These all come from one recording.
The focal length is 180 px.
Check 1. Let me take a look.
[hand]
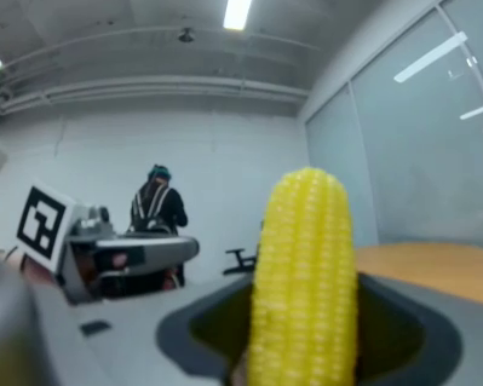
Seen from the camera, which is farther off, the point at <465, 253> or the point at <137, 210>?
The point at <137, 210>
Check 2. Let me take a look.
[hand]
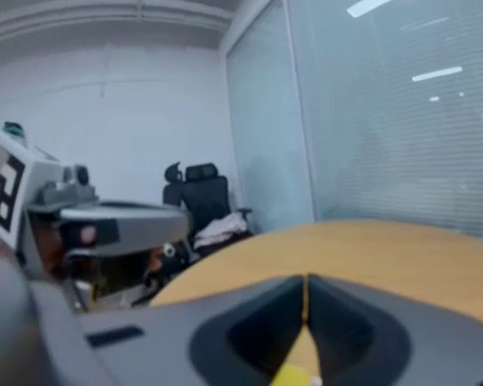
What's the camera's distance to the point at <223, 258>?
About 0.7 meters
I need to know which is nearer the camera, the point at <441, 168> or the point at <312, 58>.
The point at <441, 168>
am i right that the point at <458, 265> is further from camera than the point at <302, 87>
No
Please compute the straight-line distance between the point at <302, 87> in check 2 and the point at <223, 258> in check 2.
About 1.0 meters
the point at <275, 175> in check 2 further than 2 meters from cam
No
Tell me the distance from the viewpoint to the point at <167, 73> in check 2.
About 1.9 meters
